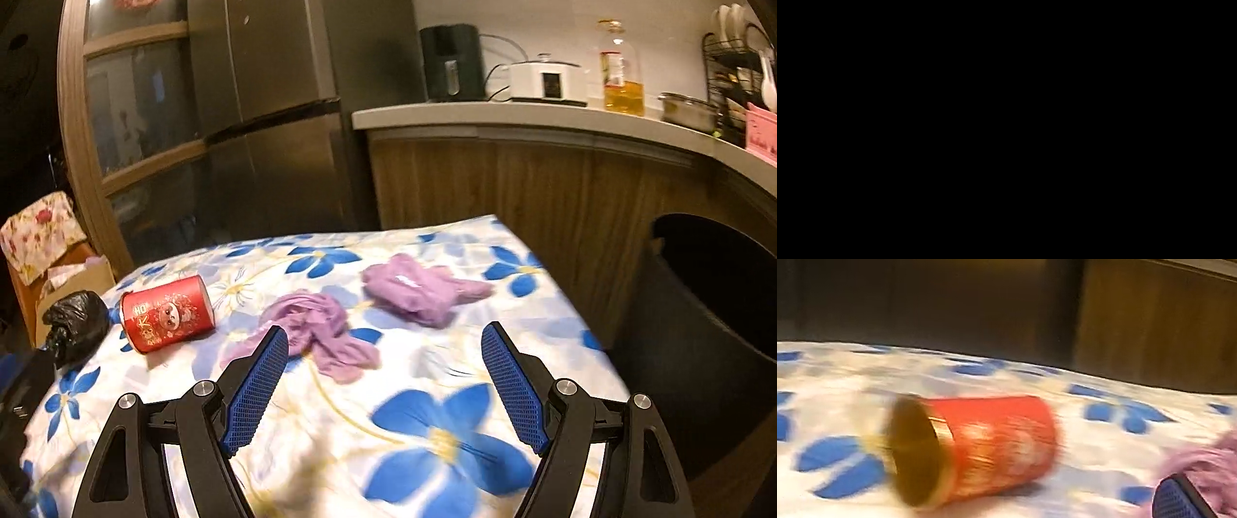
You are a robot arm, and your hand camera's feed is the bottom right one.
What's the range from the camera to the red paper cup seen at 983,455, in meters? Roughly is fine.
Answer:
0.23 meters
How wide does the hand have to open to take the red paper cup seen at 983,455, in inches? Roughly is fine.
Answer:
2 inches
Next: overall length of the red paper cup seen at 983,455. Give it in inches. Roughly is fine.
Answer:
4 inches
